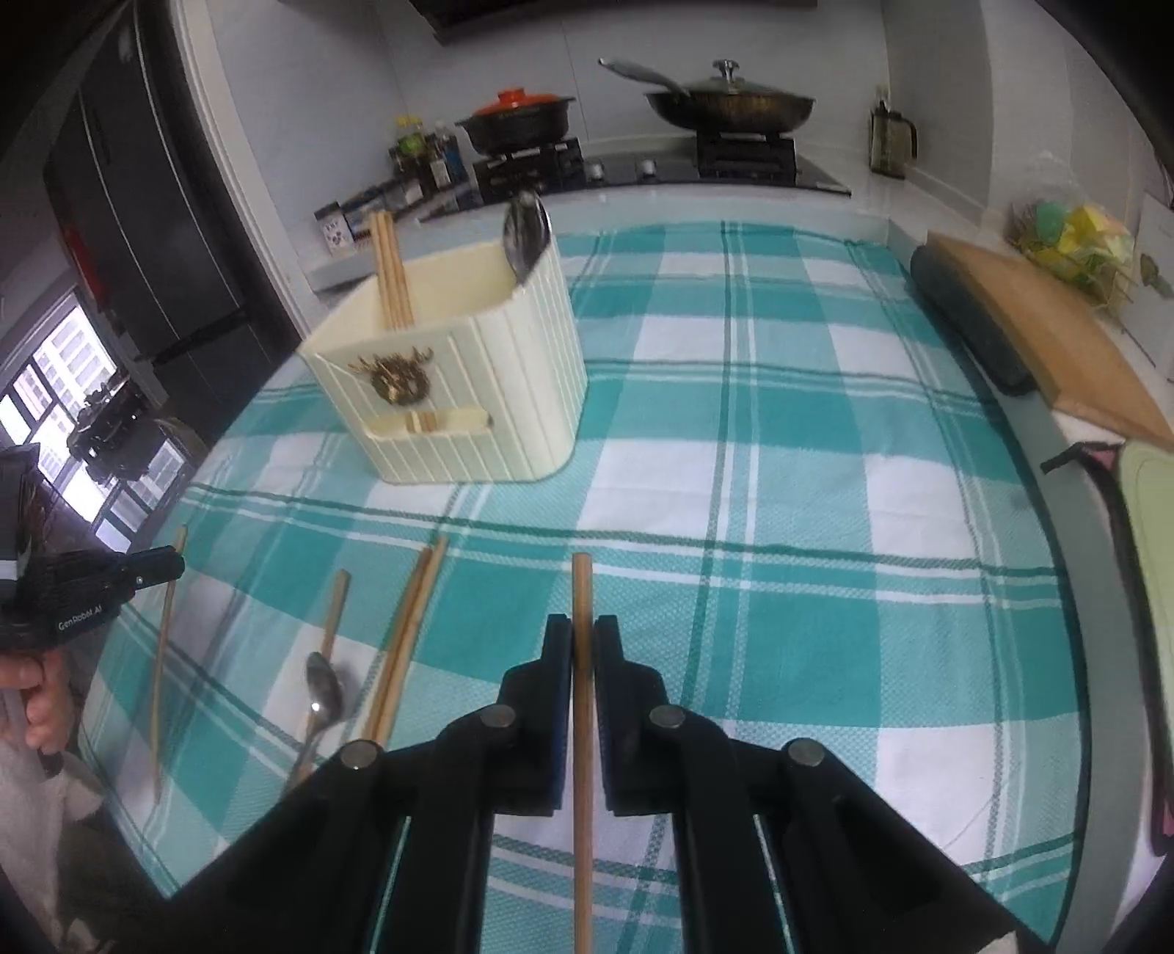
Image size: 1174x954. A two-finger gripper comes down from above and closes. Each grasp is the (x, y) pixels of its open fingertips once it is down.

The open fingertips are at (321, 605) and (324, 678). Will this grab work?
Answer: No

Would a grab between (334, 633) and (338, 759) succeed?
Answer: Yes

